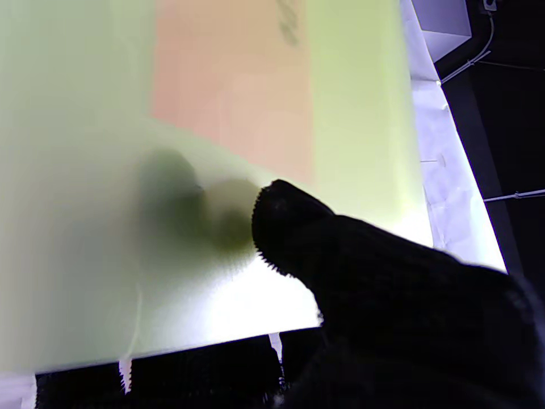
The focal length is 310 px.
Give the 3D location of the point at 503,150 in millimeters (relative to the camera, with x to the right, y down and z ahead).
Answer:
(1629, -383, 2366)

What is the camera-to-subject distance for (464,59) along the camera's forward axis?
92.57 inches

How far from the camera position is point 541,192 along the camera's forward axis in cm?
224.1

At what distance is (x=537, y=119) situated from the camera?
8.212ft

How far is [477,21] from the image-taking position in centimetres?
216.2

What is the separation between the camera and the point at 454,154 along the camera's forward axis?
877mm

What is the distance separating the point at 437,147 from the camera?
34.03 inches

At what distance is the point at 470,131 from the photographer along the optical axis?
2.346 m

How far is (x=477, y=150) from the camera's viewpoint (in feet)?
7.594

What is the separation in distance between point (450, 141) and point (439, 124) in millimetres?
56

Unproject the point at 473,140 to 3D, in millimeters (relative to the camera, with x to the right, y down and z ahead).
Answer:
(1406, -448, 2332)

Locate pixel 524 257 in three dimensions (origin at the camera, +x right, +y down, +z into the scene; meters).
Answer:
(1.693, 0.356, 2.253)

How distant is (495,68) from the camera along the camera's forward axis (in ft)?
8.446
